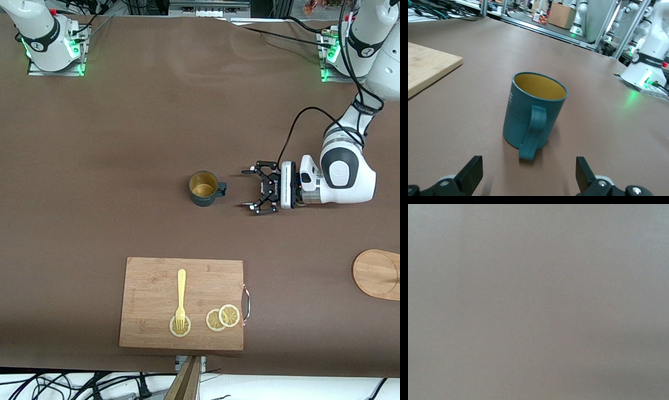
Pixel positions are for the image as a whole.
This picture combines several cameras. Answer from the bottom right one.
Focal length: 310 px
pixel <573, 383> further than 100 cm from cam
no

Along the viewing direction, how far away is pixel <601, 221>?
Pixel <601, 221> appears at a camera distance of 53.6 cm.

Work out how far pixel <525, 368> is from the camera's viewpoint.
The distance from the camera to pixel <525, 368> comes out to 57.7 cm.

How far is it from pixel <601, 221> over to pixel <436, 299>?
Straight-line distance, pixel <601, 221> to pixel <436, 299>: 31.7 cm.

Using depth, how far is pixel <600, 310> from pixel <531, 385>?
Measured point to point, pixel <600, 310> and pixel <531, 385> are 18.8 cm apart.

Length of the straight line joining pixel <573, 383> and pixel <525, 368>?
The Euclidean distance from pixel <573, 383> to pixel <525, 368> measures 9.2 cm.

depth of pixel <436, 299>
Measured from the camera, pixel <436, 299> is 55.0 cm away.

